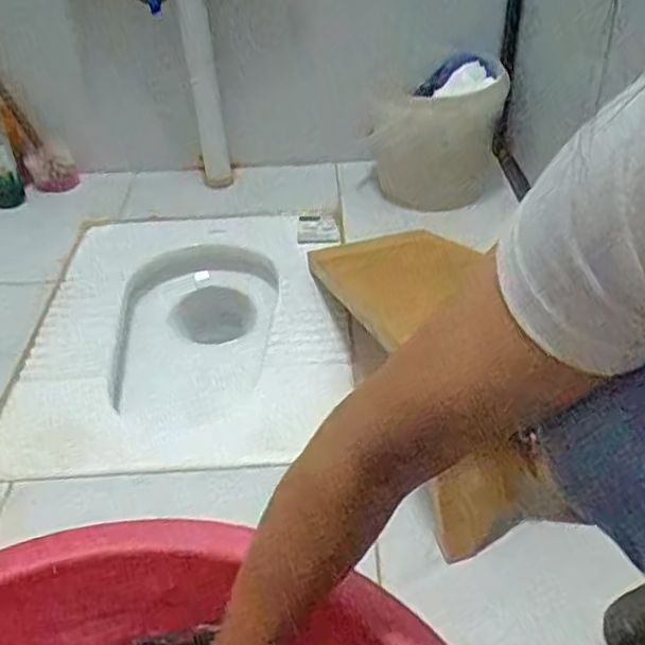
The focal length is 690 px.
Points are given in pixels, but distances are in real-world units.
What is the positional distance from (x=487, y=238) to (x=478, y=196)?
3.14 inches

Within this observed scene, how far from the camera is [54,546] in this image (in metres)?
0.531

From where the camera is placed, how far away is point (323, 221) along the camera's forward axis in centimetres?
124.9

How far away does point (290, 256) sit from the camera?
1.297 meters

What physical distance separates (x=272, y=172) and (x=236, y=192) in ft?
0.377

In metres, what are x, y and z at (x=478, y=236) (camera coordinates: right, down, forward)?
(0.292, -0.162, 1.283)

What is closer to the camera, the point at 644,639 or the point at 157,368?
the point at 644,639

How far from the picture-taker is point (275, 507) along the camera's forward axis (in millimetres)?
426

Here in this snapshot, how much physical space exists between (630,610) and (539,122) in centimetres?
88.8

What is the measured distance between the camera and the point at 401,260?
103.2cm

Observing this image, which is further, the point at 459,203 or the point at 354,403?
the point at 459,203

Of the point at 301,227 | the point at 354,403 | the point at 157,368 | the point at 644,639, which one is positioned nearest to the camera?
the point at 354,403

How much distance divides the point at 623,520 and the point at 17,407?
78.2cm

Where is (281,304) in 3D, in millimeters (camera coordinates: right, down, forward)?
(-64, -27, 1074)

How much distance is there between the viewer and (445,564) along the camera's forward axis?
66.8 cm

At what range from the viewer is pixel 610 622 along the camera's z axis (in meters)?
0.594

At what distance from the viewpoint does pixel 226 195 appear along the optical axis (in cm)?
147.0

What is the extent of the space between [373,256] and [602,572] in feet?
1.794

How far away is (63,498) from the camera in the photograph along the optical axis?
741 millimetres

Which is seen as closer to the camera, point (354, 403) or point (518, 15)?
point (354, 403)

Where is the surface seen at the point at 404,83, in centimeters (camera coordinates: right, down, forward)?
(14.8, -43.1, 123.7)

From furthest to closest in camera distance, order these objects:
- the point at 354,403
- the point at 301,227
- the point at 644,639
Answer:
the point at 301,227
the point at 644,639
the point at 354,403

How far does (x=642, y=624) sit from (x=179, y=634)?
385mm
